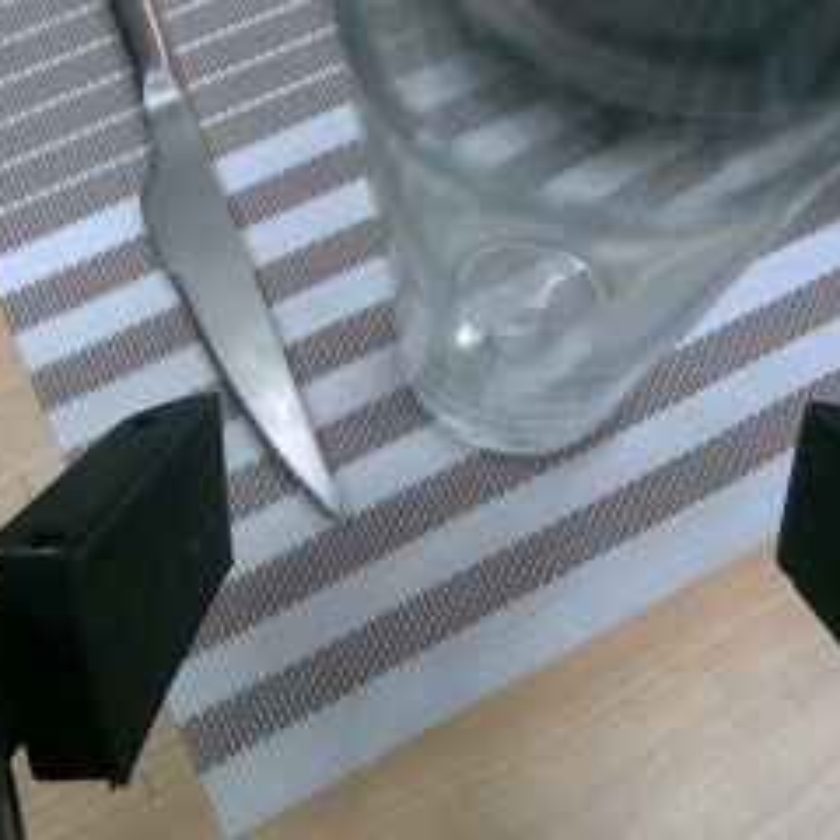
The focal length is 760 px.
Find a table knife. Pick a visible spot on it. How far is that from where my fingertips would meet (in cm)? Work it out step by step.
Where the fingertips would meet: at (502, 470), depth ≈ 11.4 cm
Table knife: at (187, 215), depth ≈ 19.2 cm
Forward = object depth − fingertip depth = 19.2 − 11.4 = 7.8 cm
Right of the fingertips ≈ -7.3 cm
Down from the fingertips ≈ -5.9 cm
Distance = √(forward² + right² + down²) = √(7.8² + (-7.3)² + (-5.9)²) = 12.2 cm
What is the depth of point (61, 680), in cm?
6.9
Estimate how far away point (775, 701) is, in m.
0.165
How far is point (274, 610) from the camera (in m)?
0.169
